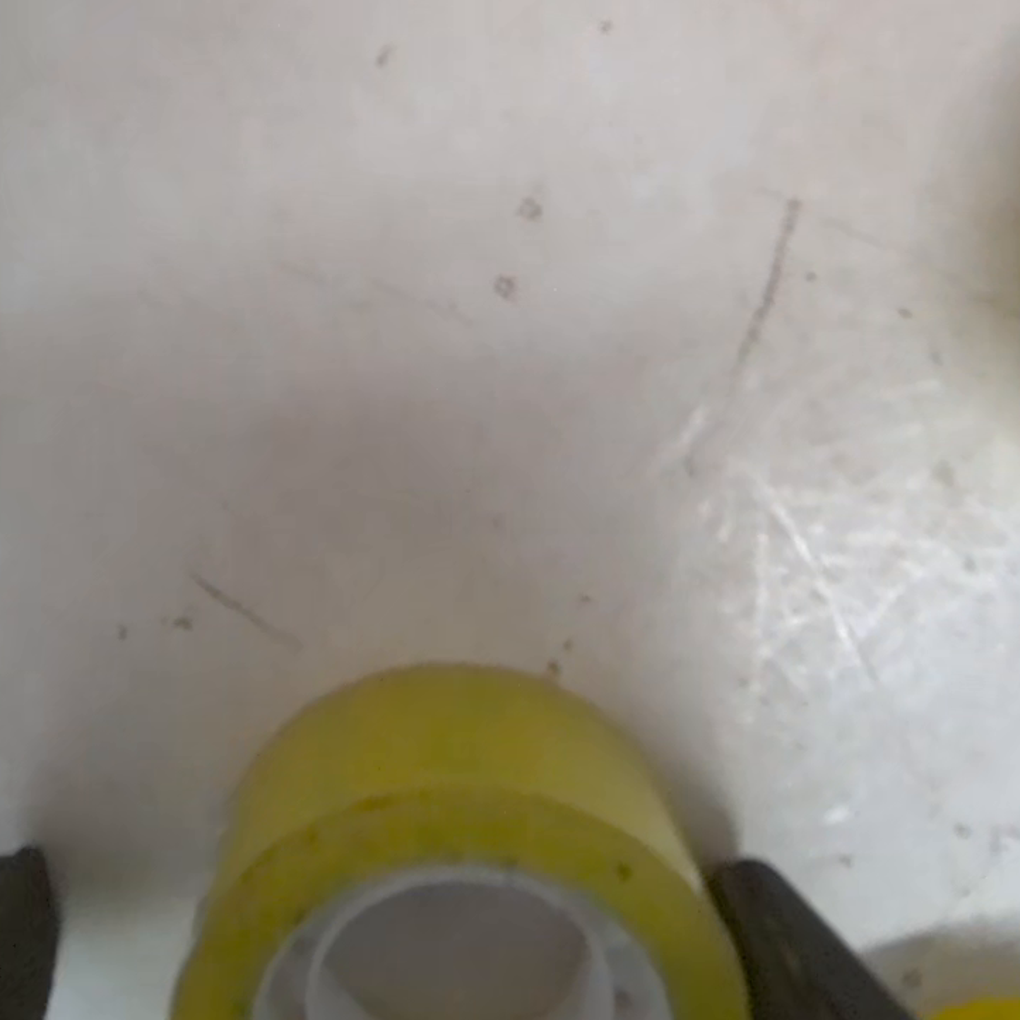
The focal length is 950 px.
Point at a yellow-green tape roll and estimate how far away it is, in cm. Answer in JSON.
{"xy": [459, 1002], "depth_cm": 9.8}
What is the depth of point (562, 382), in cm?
8.6
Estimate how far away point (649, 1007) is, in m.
0.082
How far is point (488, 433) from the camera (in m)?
0.087
